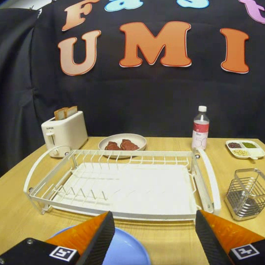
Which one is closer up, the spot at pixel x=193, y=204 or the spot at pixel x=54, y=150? The spot at pixel x=193, y=204
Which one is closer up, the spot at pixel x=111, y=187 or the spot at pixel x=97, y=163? The spot at pixel x=111, y=187
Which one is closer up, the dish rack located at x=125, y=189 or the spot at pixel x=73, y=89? The dish rack located at x=125, y=189
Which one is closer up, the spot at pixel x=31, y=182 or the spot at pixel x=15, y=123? The spot at pixel x=31, y=182
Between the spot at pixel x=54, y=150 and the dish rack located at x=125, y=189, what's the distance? 34.8 centimeters
